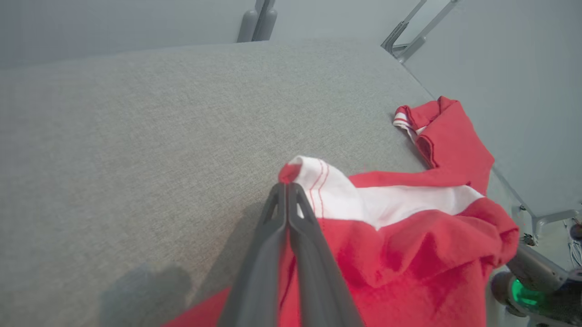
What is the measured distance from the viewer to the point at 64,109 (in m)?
0.145

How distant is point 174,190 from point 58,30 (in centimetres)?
45.7

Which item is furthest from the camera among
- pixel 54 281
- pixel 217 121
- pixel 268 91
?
pixel 268 91

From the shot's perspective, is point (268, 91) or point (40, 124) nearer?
point (40, 124)

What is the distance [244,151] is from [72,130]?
0.380ft

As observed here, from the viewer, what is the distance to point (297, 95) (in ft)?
0.891

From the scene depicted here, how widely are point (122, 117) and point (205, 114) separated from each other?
6.1 centimetres

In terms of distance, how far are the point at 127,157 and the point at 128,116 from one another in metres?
0.039

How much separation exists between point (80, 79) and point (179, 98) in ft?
0.233

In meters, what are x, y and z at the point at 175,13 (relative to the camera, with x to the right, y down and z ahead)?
(-0.258, -0.363, 0.486)

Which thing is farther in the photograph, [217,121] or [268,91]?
[268,91]

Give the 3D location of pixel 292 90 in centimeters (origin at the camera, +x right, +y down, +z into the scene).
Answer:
(0.2, -10.3, 27.3)

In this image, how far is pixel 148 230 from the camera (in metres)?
0.131

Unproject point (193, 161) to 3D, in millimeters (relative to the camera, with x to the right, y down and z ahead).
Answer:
(-73, -10, 167)

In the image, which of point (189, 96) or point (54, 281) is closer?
point (54, 281)

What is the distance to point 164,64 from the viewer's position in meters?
0.210

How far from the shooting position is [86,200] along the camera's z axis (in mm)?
123

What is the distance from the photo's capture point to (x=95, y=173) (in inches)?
5.23

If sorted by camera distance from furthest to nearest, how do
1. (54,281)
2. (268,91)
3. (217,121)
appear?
(268,91)
(217,121)
(54,281)

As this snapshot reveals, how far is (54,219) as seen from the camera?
11.2 centimetres

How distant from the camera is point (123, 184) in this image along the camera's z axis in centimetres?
13.7

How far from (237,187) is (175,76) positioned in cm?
12.8

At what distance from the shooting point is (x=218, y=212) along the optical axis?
0.156 metres
